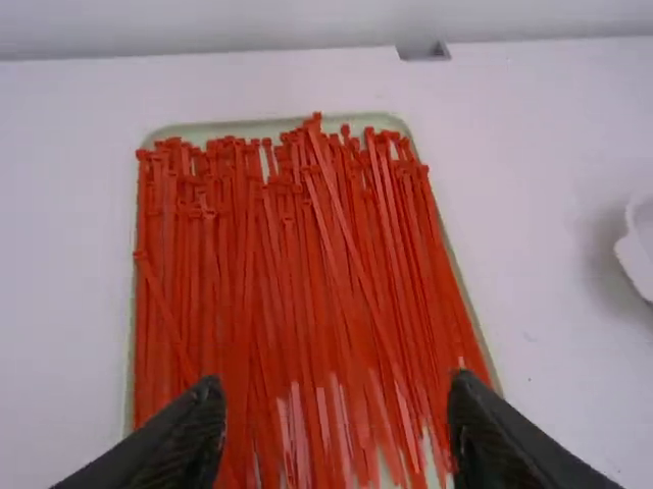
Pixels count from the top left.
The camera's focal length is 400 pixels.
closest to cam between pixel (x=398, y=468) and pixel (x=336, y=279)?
Pixel (x=398, y=468)
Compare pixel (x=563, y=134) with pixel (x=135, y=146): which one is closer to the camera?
Pixel (x=135, y=146)
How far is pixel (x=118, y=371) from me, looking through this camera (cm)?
27.9cm
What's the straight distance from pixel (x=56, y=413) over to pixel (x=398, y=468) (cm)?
23.1cm
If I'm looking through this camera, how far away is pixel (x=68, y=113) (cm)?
38.6cm
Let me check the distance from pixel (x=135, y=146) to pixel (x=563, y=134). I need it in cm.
45.1cm
